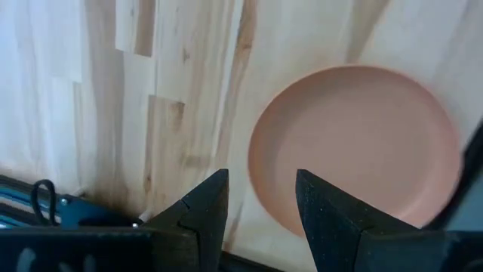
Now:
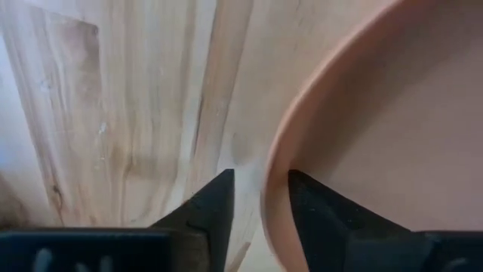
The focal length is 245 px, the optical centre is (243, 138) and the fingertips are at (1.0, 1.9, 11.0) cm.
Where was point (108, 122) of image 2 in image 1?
[182, 141]
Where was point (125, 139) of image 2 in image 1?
[188, 148]
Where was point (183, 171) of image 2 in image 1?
[212, 162]
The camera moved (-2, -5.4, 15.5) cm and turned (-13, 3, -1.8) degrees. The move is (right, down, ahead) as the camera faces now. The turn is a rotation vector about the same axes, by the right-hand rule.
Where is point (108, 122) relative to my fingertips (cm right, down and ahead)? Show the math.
Match in image 1: (182, 141)
Lens distortion: small
With the camera's turn undone = (182, 141) rotated by (13, -3, 1.8) degrees = (167, 82)
Disparity in x = 167 - 108 = 59 px
Pixels from centre = 167 - 243 = -76 px
Depth = (focal length * move right - pixels from centre * move ahead) / disparity = (245 * (-2) - (-76) * 15.5) / 59 = (-490 - (-1178)) / 59 = 688 / 59 = 11.7 cm
Right of the camera = (x - centre x) * depth / focal length = (108 - 243) * 11.7 / 245 = -6.4 cm
Down from the camera = (y - centre y) * depth / focal length = (122 - 138) * 11.7 / 245 = -0.8 cm
From the fingertips = (right, down, depth) - fingertips = (-6.4, -0.8, 11.7) - (1.0, 1.9, 11.0) = (-7.4, -2.7, 0.7) cm
Between the fingers? no
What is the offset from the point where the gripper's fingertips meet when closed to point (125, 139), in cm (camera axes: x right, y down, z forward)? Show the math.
Match in image 1: (188, 148)
Lens distortion: small
With the camera's turn undone = (188, 148) rotated by (13, -3, 1.8) degrees = (174, 90)
Disparity in x = 174 - 125 = 49 px
Pixels from centre = 174 - 243 = -69 px
Depth = (focal length * move right - pixels from centre * move ahead) / disparity = (245 * (-2) - (-69) * 15.5) / 49 = (-490 - (-1069.5)) / 49 = 579.5 / 49 = 11.8 cm
Right of the camera = (x - centre x) * depth / focal length = (125 - 243) * 11.8 / 245 = -5.7 cm
Down from the camera = (y - centre y) * depth / focal length = (139 - 138) * 11.8 / 245 = 0.0 cm
From the fingertips = (right, down, depth) - fingertips = (-5.7, 0.0, 11.8) - (1.0, 1.9, 11.0) = (-6.7, -1.9, 0.8) cm
Between the fingers? no
